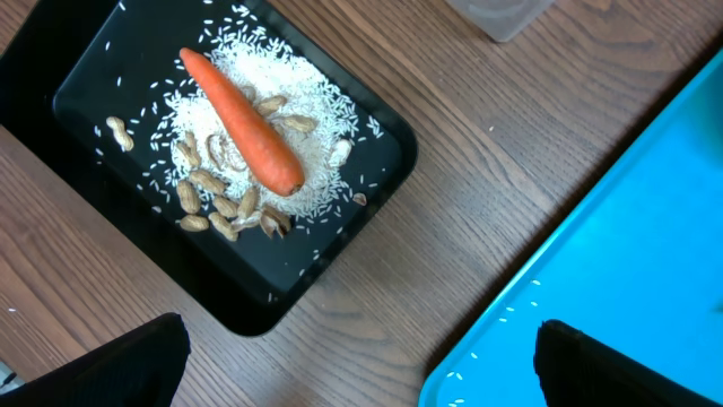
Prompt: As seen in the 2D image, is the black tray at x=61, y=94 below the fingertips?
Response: No.

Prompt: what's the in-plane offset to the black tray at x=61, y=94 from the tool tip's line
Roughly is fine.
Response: Needs 239 millimeters left and 24 millimeters up to point at the black tray.

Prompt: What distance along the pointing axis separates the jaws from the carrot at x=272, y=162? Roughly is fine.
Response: Something like 154 millimeters.

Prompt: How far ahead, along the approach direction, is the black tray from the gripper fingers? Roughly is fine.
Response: The black tray is 226 millimeters ahead.

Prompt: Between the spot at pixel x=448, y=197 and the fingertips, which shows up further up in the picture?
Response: The spot at pixel x=448, y=197 is further up in the picture.

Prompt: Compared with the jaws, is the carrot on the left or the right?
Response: Left, I think.

